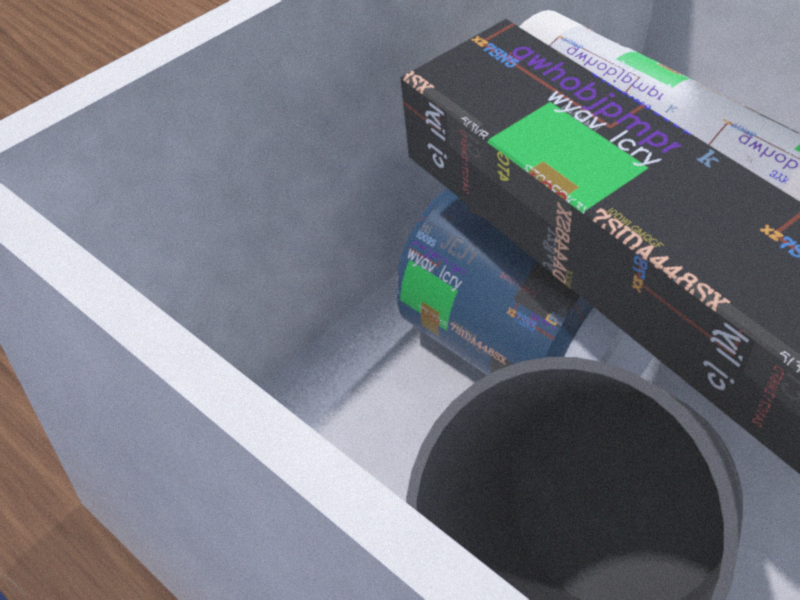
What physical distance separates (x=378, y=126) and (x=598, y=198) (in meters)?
0.126

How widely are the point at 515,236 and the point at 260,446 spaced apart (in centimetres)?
14.9

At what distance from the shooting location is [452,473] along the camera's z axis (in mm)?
262

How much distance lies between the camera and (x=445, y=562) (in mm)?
162

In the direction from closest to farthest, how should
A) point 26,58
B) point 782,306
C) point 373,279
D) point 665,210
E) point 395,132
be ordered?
point 782,306 < point 665,210 < point 395,132 < point 373,279 < point 26,58

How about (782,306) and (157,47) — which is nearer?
(782,306)

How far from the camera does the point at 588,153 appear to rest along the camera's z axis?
10.87 inches

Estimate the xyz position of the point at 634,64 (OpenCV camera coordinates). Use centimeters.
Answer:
(8.7, -8.7, 34.1)

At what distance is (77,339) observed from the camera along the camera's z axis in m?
0.218

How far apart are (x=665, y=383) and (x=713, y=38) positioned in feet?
0.698

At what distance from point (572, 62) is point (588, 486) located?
0.147 meters

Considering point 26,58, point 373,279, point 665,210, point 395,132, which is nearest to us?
point 665,210

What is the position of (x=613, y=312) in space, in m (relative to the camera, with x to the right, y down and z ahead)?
(0.065, 0.004, 0.278)

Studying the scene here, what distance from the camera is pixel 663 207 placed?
260 mm

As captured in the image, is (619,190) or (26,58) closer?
(619,190)

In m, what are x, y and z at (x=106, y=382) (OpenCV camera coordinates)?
(-0.071, 0.020, 0.223)

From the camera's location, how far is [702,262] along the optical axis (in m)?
0.246

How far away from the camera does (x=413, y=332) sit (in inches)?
16.32

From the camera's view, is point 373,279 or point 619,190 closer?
point 619,190

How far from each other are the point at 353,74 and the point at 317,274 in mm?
89

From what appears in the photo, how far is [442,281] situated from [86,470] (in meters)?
0.147

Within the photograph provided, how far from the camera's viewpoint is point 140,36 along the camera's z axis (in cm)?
58.0

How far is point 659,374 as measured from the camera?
0.399m
